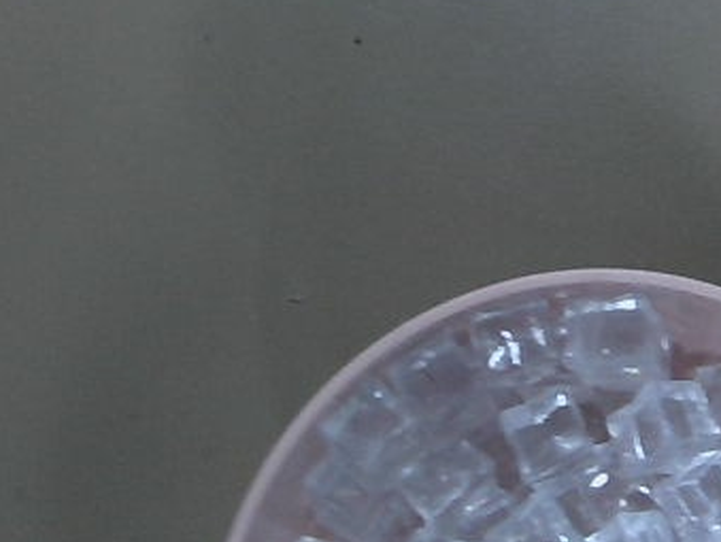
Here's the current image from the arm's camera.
Question: distance from camera to pixel <186, 24>? Answer in cm. A rough figure will do.
Answer: 36cm

Question: distance from camera to pixel <241, 288>? Answer in cm. A rough figure will do.
Answer: 36cm

Question: distance from camera to pixel <179, 288>? Answer in cm. A rough figure will do.
Answer: 36cm

Question: distance from camera to pixel <239, 202>? Answer in cm. A rough figure will do.
Answer: 36cm

Question: distance from camera to pixel <711, 426>? Answer in cm. A rough figure will do.
Answer: 29cm

Question: distance from camera to pixel <124, 160>? Answer in cm. A rough figure will do.
Answer: 36cm

Question: Estimate how far from the lens pixel <588, 364> is. Answer in cm. A rough figure will do.
Answer: 28cm

Question: Compute the norm of the vector from pixel <124, 160> to pixel <711, 426>. Answer in cm. A rough figure will do.
Answer: 22cm

